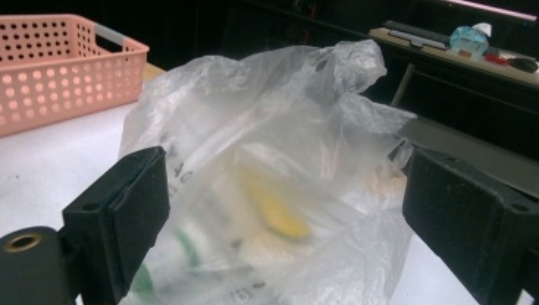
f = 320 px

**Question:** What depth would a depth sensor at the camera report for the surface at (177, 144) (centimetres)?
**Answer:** ~26.8 cm

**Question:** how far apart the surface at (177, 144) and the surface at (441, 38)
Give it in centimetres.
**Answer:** ~128.5 cm

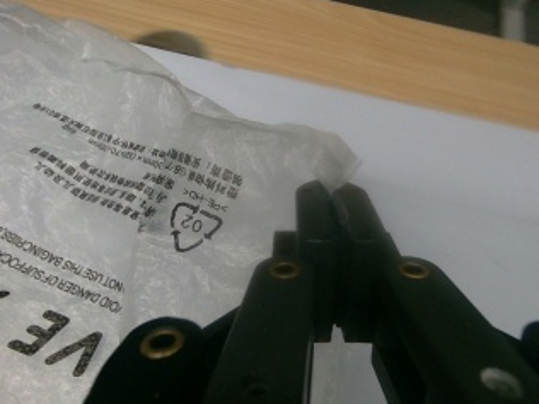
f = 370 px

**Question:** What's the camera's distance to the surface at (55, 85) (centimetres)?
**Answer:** ~18.4 cm

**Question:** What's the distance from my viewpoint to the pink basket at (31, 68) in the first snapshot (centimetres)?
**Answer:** ~35.1 cm

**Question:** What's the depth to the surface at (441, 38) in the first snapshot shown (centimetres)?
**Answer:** ~123.3 cm

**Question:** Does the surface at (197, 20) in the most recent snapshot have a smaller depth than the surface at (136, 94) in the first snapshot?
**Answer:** yes

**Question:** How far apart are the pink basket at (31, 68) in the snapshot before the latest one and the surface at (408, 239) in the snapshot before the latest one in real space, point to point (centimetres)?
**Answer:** ~42.9 cm

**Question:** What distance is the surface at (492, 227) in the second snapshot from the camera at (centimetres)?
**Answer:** ~15.3 cm

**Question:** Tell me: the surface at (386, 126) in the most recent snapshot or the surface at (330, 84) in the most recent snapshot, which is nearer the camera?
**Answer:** the surface at (386, 126) in the most recent snapshot

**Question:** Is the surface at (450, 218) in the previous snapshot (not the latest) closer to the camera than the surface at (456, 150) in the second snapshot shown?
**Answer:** yes

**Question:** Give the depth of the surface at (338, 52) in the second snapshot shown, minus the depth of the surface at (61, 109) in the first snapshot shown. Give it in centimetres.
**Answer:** -17.9 cm

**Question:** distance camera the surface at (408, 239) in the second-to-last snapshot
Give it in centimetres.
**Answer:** ~26.9 cm

